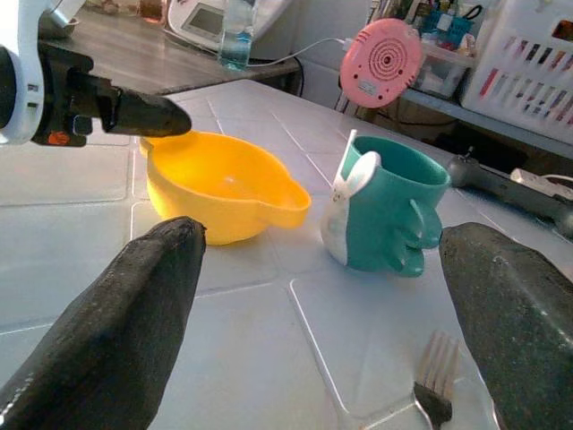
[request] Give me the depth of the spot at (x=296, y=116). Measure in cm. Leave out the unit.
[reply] 64.2
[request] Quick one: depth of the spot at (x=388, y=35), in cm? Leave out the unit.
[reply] 62.9
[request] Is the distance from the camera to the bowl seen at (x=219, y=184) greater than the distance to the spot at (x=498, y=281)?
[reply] yes
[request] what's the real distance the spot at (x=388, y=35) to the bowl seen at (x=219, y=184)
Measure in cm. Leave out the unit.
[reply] 47.6
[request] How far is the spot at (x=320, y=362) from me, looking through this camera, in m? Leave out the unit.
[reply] 0.216
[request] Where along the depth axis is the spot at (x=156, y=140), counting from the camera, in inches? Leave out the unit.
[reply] 10.8
